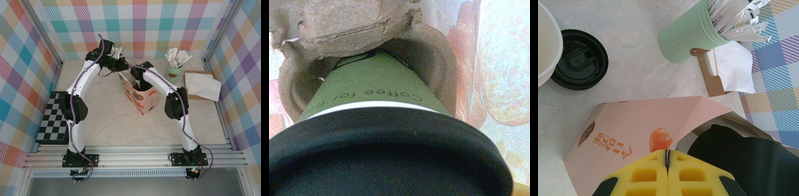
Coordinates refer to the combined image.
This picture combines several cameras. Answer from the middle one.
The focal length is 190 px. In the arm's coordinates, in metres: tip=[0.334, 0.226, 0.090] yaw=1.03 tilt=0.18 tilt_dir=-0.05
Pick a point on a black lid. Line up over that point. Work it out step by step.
Black lid: pixel (377, 158)
Where the gripper would land: (368, 98)
Gap right in the picture ≈ -0.002 m
Gap up in the picture ≈ 0.044 m (as if seen from straight overhead; perspective puts the point's pixel below the landing spot)
Picture right, in the arm's axes = (cos(yaw), sin(yaw)) = (cos(1.03), sin(1.03)) = (0.515, 0.857)
Picture up, in the arm's axes = (-sin(yaw), cos(yaw)) = (-0.857, 0.515)
Move = gap right * picture right + gap up * picture up = -0.002 * (0.515, 0.857) + 0.044 * (-0.857, 0.515) = (-0.039, 0.021) m
New position = tip + move = (0.334, 0.226) + (-0.039, 0.021) = (0.295, 0.247) m
Length of the move = sqrt((-0.039)^2 + 0.021^2) = 0.044 m
Already lined up (within 0.02 m)? 0.044 >= 0.02, so no
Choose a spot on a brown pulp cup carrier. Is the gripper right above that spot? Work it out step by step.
Brown pulp cup carrier: pixel (339, 23)
Where the gripper would land: (368, 98)
Gap right in the picture ≈ -0.015 m
Gap up in the picture ≈ 0.062 m
Picture right, in the arm's axes = (cos(yaw), sin(yaw)) = (cos(1.03), sin(1.03)) = (0.515, 0.857)
Picture up, in the arm's axes = (-sin(yaw), cos(yaw)) = (-0.857, 0.515)
Move = gap right * picture right + gap up * picture up = -0.015 * (0.515, 0.857) + 0.062 * (-0.857, 0.515) = (-0.061, 0.019) m
New position = tip + move = (0.334, 0.226) + (-0.061, 0.019) = (0.273, 0.245) m
Length of the move = sqrt((-0.061)^2 + 0.019^2) = 0.064 m
Lined up (within 0.02 m)? 0.064 >= 0.02, so no
